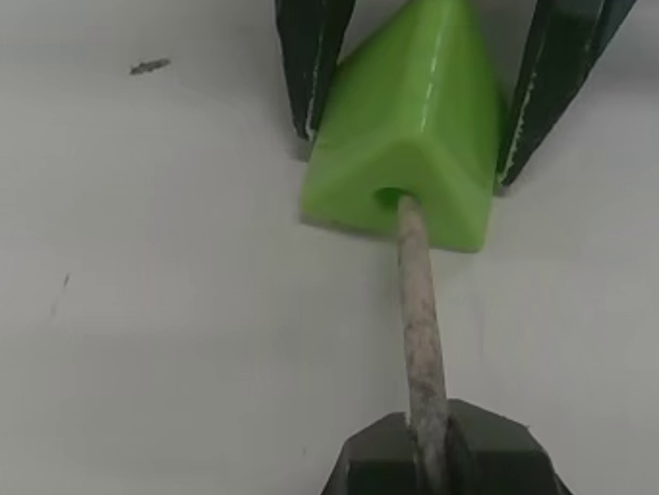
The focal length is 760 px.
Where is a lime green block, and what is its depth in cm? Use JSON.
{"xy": [412, 113], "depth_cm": 11.1}
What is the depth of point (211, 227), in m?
0.13
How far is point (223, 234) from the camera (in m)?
0.13
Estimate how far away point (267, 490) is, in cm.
11.1
